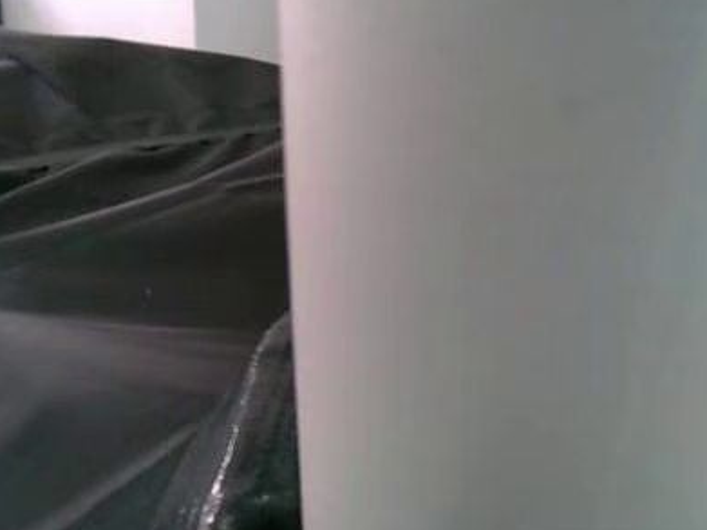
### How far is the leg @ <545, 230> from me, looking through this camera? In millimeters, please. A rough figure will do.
About 52 mm

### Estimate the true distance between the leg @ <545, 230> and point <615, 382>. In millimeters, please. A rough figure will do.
About 14 mm

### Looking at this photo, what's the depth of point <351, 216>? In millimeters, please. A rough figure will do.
About 57 mm

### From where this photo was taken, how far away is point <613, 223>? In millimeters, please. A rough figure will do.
About 51 mm

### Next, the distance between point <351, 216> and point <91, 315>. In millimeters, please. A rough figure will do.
About 361 mm

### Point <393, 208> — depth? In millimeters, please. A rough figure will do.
About 54 mm

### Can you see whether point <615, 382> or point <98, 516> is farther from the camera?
Point <98, 516>

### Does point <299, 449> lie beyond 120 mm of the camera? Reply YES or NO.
NO

